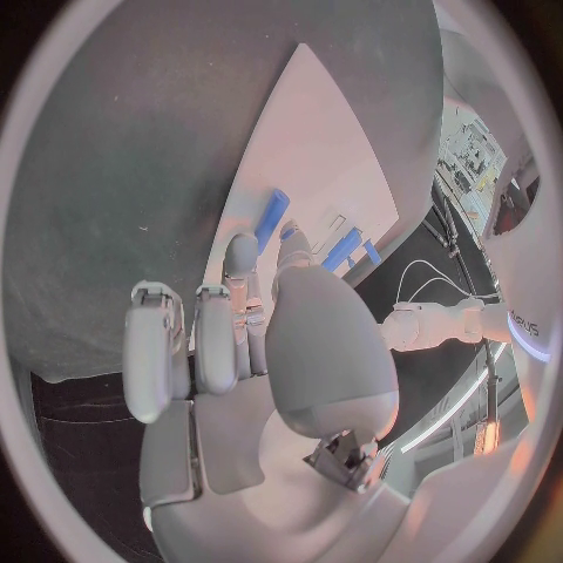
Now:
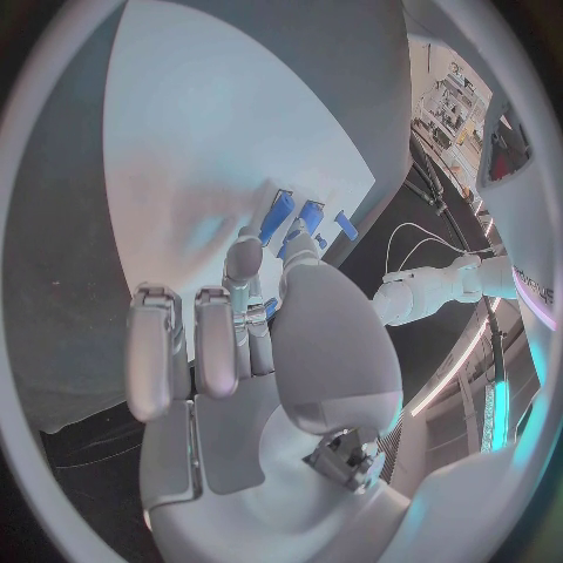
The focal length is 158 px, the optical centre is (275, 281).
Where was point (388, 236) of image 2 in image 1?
[403, 269]
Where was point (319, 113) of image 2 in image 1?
[374, 165]
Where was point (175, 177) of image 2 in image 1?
[284, 185]
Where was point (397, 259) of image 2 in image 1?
[408, 291]
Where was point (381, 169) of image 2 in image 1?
[405, 208]
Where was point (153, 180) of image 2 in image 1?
[271, 181]
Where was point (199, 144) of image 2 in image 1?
[306, 170]
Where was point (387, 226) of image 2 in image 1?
[402, 260]
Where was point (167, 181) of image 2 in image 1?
[279, 186]
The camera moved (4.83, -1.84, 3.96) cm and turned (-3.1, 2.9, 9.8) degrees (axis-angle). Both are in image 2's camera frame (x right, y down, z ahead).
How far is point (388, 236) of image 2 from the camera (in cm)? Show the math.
Match in image 1: (403, 269)
Lens distortion: too large to triangulate
Depth by eye ~ 62.2 cm
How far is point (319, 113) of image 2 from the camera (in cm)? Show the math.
Match in image 1: (374, 165)
Lens distortion: too large to triangulate
Depth by eye ~ 9.8 cm
